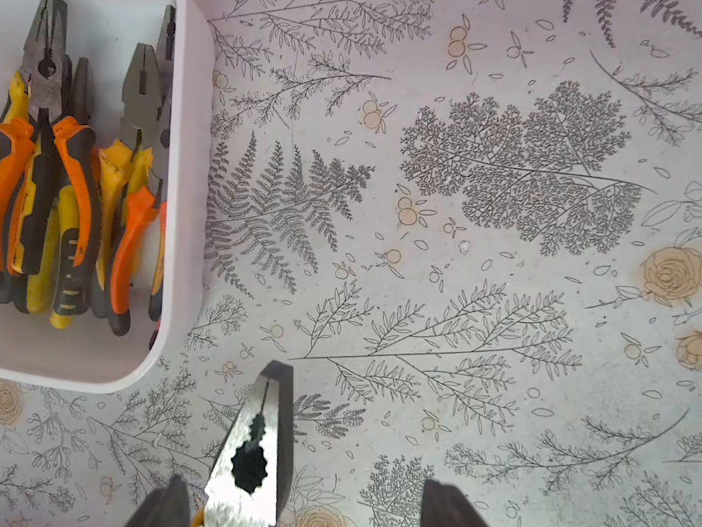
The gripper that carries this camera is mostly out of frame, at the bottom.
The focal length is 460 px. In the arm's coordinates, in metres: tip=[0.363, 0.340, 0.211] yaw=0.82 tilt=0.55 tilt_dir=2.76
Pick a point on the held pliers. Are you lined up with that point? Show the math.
Held pliers: pixel (246, 493)
Spot straight below the gripper: (369, 357)
Error right in the image ≈ -0.025 m
Error up in the image ≈ -0.013 m
Image right, in the arm's axes = (cos(yaw), sin(yaw)) = (cos(0.82), sin(0.82)) = (0.682, 0.731)
Image up, in the arm's axes = (-sin(yaw), cos(yaw)) = (-0.731, 0.682)
Move = error right · image right + error up · image up = -0.025 · (0.682, 0.731) + (-0.013) · (-0.731, 0.682) = (-0.008, -0.027) m
Target = tip + move = (0.363, 0.340) + (-0.008, -0.027) = (0.355, 0.313) m
Distance to move = √((-0.008)² + (-0.027)²) = 0.028 m
Lined up (within 0.02 m)? 0.028 ≥ 0.02, so no
